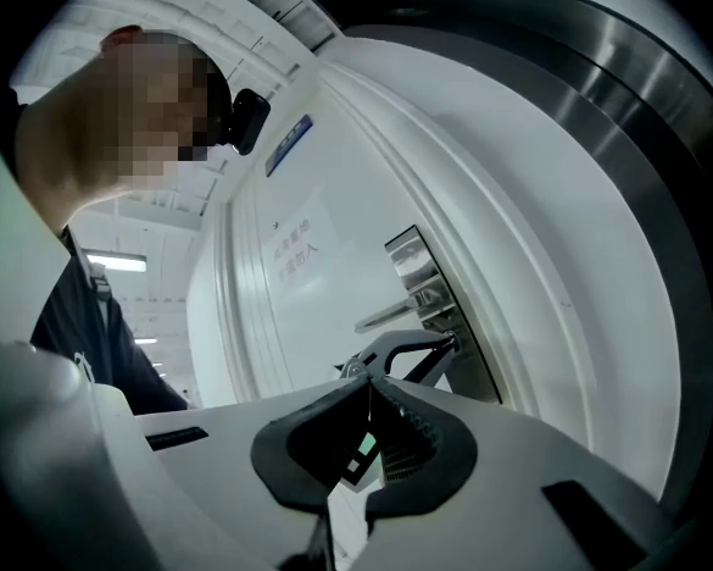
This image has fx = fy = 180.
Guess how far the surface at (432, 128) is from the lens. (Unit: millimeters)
245 mm
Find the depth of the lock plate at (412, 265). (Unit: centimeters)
30.7 cm
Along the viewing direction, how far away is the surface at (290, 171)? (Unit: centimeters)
57.4 cm
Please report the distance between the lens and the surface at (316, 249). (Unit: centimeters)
45.7 cm
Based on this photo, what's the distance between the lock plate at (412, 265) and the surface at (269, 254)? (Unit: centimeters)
48.7 cm
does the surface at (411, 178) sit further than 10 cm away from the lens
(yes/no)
Yes
